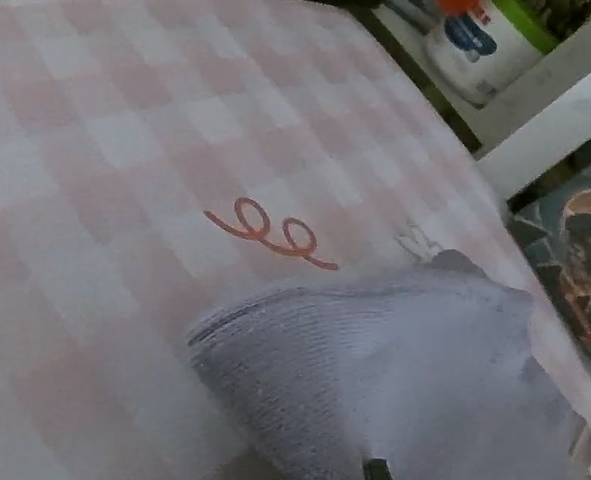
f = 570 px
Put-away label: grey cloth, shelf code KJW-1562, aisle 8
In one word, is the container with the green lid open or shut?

Shut

Give me the range from the camera to the spot at pixel (116, 161).

21cm

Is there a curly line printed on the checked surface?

Yes, a reddish-orange one.

How far off is the spot at pixel (435, 10) from whoever took this picture?

50cm

how far apart the spot at pixel (486, 59) and the spot at pixel (169, 210)

37cm

How far away from the viewer does the pink checked counter at (42, 154) sit?

19cm

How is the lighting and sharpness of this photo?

The photo is dimly lit and a little soft, with some blur.

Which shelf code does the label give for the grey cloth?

KJW-1562

